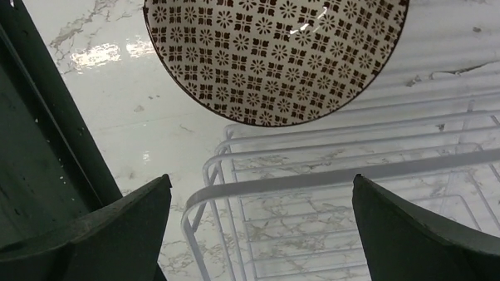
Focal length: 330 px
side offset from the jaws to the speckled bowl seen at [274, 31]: 9 mm right
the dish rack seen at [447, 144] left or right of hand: Right
